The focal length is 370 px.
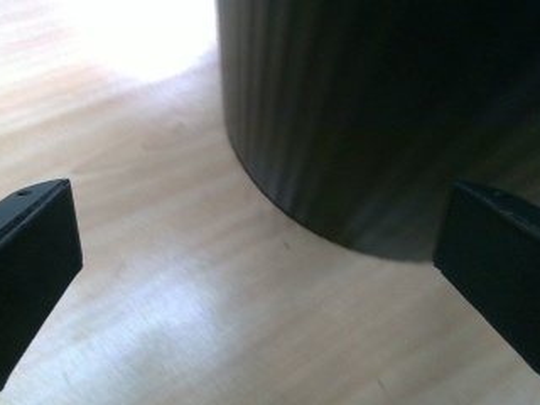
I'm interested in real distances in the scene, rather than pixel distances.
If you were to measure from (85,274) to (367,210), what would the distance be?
127 mm

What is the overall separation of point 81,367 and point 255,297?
0.255 ft

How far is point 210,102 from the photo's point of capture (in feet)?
0.708

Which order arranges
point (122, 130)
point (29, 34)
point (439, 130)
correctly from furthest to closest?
point (29, 34) > point (122, 130) > point (439, 130)

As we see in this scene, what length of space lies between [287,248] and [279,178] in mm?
35

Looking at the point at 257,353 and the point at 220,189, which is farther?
the point at 220,189

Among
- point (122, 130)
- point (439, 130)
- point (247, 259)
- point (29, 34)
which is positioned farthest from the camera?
point (29, 34)

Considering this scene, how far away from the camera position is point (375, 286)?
0.175 m

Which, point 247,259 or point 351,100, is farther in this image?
point 247,259

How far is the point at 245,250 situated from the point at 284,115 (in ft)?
0.224

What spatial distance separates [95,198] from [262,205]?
3.34 inches

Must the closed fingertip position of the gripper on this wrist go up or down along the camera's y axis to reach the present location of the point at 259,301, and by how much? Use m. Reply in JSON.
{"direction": "down", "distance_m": 0.049}

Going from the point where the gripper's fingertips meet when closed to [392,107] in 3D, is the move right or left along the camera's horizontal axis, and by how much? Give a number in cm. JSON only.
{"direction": "right", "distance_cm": 4.0}

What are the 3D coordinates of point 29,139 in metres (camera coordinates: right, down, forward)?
(-0.132, -0.035, 0.189)

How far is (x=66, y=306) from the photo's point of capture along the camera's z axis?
0.500 ft

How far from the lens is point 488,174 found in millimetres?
103

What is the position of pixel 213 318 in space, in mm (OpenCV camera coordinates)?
(-25, 51, 158)

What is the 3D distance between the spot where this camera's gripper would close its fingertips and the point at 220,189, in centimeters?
8.4

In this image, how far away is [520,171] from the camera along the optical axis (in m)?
0.105

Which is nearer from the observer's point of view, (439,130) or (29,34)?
(439,130)

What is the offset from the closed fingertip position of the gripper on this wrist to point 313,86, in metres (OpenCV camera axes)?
(0.019, -0.033, 0.012)

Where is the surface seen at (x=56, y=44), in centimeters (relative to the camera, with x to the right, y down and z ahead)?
(-13.8, -10.2, 22.4)

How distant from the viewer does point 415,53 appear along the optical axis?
94 mm

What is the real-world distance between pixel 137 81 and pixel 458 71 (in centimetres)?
18.4

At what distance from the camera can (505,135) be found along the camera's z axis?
101 millimetres

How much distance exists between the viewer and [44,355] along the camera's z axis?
143 mm

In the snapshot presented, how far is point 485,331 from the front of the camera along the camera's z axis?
172mm
